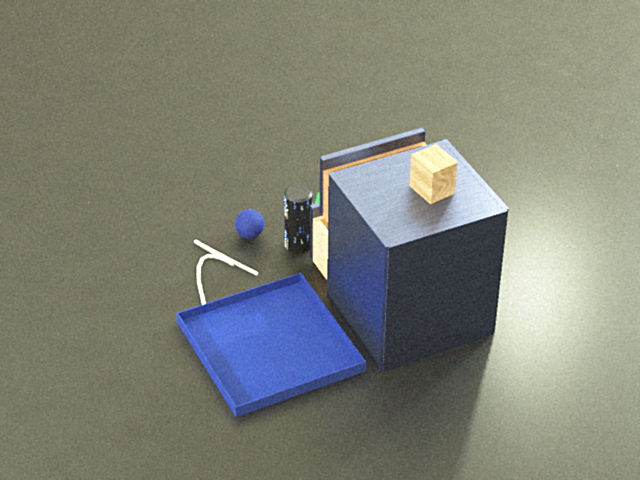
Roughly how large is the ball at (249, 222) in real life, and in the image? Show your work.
True span ≈ 5.6 cm
Opposite edges: (249, 209), (249, 238)
Span in the image = 238 - 209 = 29 px
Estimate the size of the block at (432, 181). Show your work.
True span ≈ 10.2 cm
Opposite edges: (431, 203), (435, 144)
Span in the image = √((435 - 431)² + (203 - 144)²) = 59 px
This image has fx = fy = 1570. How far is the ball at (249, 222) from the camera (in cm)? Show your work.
Distance from the camera = focal length × true span / span in the image = 1570 × 5.6 / 29 = 303.2 cm
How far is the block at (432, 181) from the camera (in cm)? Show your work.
Distance from the camera = focal length × true span / span in the image = 1570 × 10.2 / 59 = 271.4 cm
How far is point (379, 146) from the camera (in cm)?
281.6
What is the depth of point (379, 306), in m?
2.682
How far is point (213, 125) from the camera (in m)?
3.320
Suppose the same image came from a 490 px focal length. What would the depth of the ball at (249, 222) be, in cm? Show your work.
Distance from the camera = focal length × true span / span in the image = 490 × 5.6 / 29 = 94.6 cm
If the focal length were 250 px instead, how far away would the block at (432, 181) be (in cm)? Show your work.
Distance from the camera = focal length × true span / span in the image = 250 × 10.2 / 59 = 43.2 cm
